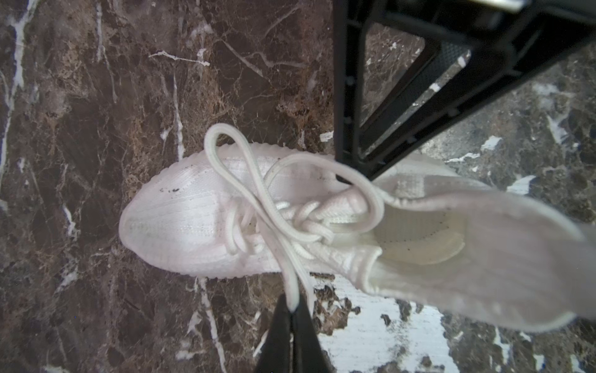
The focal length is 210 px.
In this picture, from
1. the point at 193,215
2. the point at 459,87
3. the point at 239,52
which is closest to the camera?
the point at 459,87

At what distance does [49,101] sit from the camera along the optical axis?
19.1 centimetres

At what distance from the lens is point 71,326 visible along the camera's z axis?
0.634ft

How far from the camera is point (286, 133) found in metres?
0.17

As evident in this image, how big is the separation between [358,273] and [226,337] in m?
0.15

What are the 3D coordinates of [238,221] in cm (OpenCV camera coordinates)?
(-3.1, 2.0, 12.7)

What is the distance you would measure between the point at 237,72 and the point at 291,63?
0.145ft

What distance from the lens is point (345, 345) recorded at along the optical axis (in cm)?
16.9

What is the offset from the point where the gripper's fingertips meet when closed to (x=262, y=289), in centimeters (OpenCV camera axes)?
(-2.2, 2.9, 8.1)

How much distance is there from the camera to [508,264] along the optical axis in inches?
2.87

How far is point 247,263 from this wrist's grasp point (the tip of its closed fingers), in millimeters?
48

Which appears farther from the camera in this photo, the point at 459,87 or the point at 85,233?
the point at 85,233

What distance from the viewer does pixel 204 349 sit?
0.593ft

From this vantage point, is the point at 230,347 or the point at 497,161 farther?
the point at 230,347

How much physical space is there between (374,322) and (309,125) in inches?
6.13

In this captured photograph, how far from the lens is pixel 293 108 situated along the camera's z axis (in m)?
0.17

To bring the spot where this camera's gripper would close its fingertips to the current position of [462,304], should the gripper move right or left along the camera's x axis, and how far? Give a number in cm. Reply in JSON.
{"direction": "right", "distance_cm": 6.6}

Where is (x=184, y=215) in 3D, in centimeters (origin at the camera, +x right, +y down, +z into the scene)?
(-7.6, 2.0, 15.2)

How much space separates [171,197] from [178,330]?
0.12 metres

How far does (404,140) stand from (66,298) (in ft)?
0.98

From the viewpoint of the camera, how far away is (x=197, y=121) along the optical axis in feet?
0.58

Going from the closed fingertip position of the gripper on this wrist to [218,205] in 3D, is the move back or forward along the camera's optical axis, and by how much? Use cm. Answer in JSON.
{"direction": "forward", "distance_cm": 5.4}

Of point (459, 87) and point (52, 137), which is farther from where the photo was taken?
point (52, 137)

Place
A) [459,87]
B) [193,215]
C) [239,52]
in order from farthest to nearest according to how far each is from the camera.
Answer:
[239,52]
[193,215]
[459,87]

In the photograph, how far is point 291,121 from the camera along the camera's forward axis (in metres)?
0.17

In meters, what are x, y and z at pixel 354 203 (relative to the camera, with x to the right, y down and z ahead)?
(0.030, 0.007, 0.096)

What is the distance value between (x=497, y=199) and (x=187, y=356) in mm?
236
